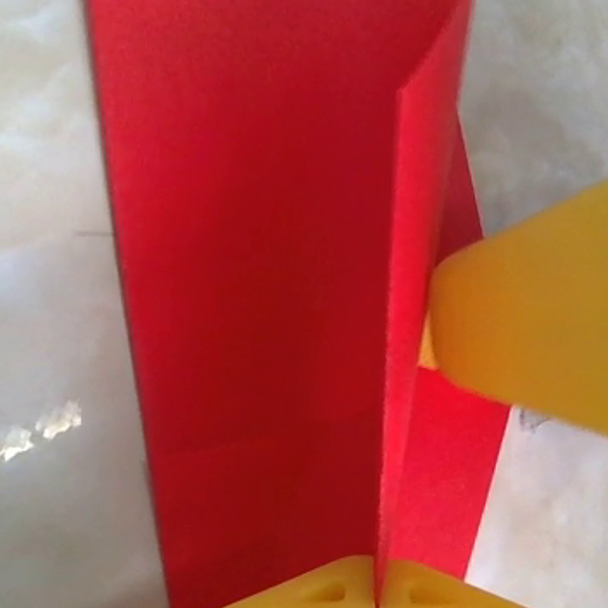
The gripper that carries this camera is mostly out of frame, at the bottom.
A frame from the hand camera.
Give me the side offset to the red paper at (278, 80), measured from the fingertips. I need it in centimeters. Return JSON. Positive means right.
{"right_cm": -1.8}

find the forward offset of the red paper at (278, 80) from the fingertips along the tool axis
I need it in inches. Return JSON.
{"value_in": 2.4}

